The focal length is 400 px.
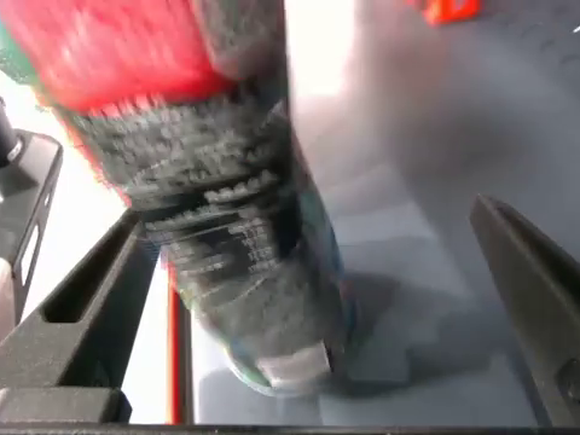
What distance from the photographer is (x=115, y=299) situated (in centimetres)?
8.5

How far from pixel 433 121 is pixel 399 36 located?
0.14 m

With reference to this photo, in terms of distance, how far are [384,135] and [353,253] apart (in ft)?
0.35

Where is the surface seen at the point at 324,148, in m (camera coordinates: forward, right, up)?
(0.287, 0.025, 0.051)

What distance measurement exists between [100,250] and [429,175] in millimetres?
214

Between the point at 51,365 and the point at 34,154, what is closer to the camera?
the point at 51,365

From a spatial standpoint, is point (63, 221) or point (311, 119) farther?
point (63, 221)

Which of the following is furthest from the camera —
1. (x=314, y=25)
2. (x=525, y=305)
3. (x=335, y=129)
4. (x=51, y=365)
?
(x=314, y=25)

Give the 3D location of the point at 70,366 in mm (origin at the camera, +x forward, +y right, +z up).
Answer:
(68, -38, -26)

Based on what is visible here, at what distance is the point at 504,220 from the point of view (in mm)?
103

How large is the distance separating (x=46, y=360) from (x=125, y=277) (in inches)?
0.97

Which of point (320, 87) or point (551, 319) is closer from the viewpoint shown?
point (551, 319)

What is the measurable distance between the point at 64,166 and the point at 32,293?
0.20 meters

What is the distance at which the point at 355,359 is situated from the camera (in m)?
0.19

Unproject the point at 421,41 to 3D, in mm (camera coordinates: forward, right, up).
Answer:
(369, 125, 167)

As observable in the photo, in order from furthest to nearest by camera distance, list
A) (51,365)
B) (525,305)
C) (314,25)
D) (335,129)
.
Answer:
1. (314,25)
2. (335,129)
3. (525,305)
4. (51,365)

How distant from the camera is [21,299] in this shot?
15.62 inches

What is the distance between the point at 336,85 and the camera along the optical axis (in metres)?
0.34

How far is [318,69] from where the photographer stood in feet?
1.18

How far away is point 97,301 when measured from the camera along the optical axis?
8.0 cm

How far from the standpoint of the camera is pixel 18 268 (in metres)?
0.40

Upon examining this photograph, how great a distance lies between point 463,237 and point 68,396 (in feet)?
0.68

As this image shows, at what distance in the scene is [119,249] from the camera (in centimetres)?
9.5
